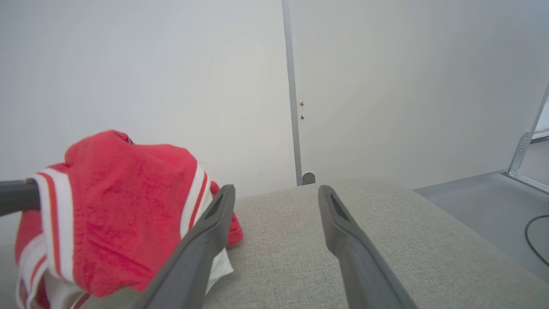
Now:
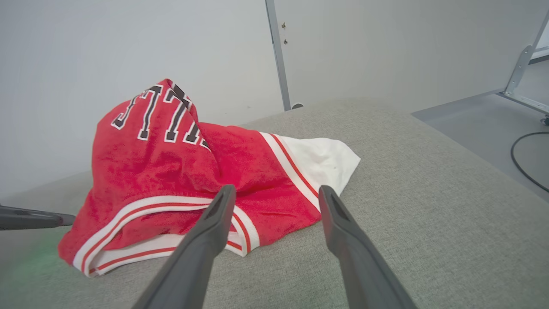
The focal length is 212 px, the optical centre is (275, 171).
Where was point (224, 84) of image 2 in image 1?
[240, 151]
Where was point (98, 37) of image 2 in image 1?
[125, 99]
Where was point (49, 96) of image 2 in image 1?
[61, 147]
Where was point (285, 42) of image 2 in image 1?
[301, 118]
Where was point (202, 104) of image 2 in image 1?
[215, 168]
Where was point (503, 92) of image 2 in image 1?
[507, 173]
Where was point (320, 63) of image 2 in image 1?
[333, 138]
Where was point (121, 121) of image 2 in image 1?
moved
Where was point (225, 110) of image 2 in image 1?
[237, 175]
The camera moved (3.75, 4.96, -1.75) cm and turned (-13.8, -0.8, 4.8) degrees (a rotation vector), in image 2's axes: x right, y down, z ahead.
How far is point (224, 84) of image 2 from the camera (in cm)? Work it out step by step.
In image 1: (240, 151)
Lens distortion: small
Corrected for the turn = (240, 151) rotated by (13.8, 0.8, -4.8) degrees = (237, 101)
Disparity in y = 101 - 84 = 17 px
Pixels from centre = 101 - 171 = -70 px
Depth = (focal length * move down - pixels from centre * move ahead) / disparity = (212 * 4.96 - (-70) * (-1.75)) / 17 = (1051.52 - 122.5) / 17 = 929.02 / 17 = 54.6 cm
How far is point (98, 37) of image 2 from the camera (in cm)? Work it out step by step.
In image 1: (125, 99)
Lens distortion: too large to triangulate
Estimated depth ~ 43.1 cm
